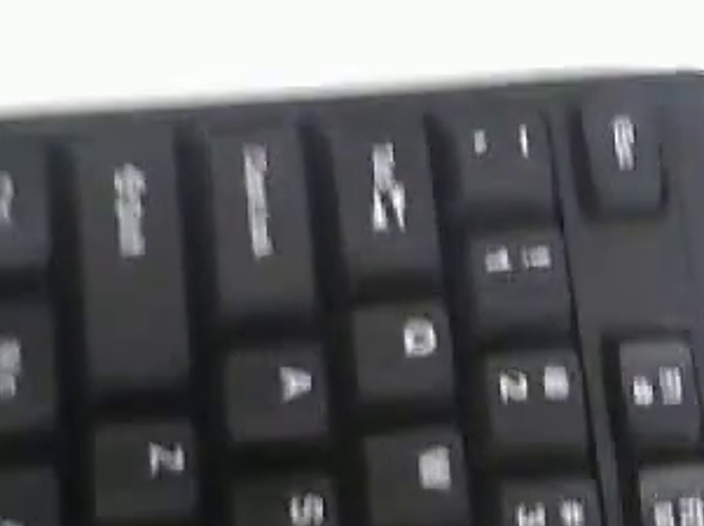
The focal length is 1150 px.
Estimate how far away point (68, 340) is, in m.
0.168
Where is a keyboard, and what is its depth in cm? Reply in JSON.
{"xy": [218, 396], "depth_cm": 16.7}
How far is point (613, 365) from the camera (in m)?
0.173
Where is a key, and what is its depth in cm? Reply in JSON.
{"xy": [129, 263], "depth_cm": 17.0}
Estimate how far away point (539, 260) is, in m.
0.176
